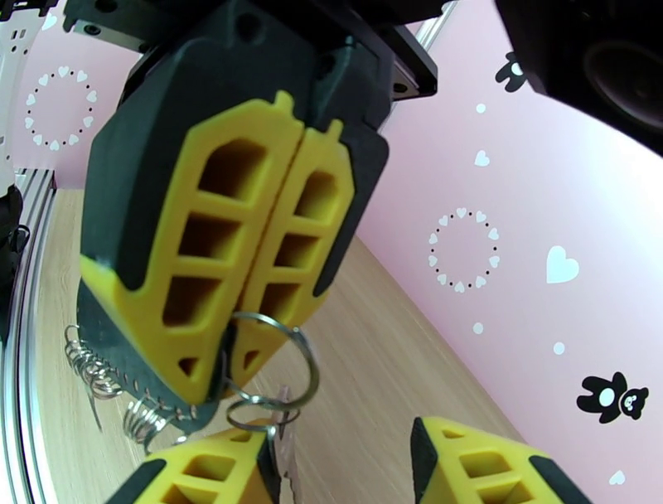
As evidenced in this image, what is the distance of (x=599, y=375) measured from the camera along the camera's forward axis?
1.477ft

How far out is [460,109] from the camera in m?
0.689

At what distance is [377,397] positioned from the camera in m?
0.474

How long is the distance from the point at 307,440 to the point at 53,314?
1.139ft

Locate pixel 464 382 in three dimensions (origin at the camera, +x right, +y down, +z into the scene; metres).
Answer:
(0.228, 0.228, 0.597)

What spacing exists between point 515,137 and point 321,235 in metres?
0.667

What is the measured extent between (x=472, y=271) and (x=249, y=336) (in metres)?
0.654

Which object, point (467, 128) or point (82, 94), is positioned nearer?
point (82, 94)

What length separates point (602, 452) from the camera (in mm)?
412

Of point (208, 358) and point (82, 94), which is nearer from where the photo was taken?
point (208, 358)

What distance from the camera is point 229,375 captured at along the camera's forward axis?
0.071 metres

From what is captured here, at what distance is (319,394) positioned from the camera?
0.431 meters

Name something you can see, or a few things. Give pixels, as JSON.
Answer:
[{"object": "larger ring", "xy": [312, 365]}]

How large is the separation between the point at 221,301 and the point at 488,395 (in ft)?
2.185

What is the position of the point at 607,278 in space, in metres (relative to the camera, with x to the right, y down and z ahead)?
(0.453, 0.029, 0.457)

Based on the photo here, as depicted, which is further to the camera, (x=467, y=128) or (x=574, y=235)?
(x=467, y=128)

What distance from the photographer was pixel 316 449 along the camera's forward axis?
0.360m

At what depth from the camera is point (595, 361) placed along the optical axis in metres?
0.461
